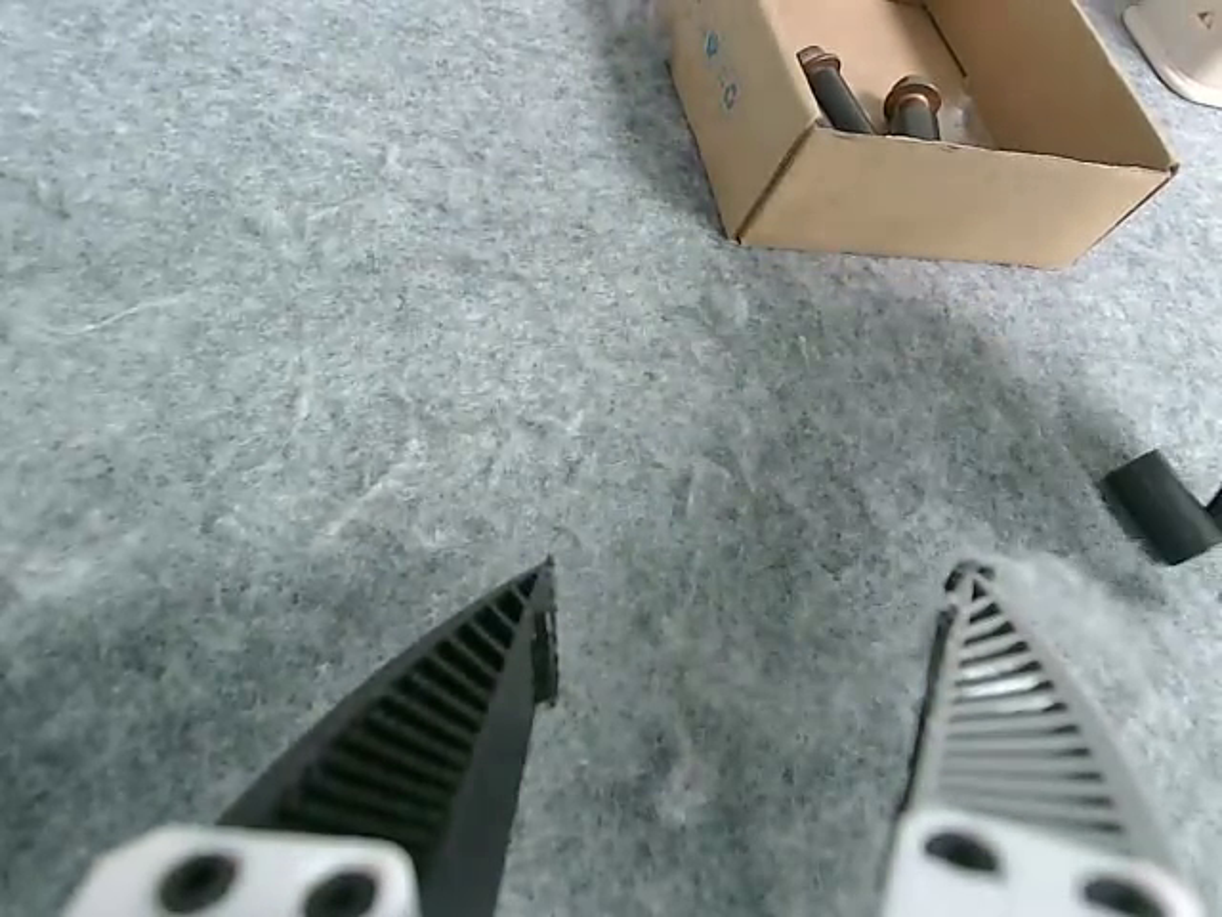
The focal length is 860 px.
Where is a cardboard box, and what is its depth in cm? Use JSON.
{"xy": [917, 191], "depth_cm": 26.7}
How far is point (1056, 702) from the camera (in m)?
0.094
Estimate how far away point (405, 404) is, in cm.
20.8
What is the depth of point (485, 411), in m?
0.214
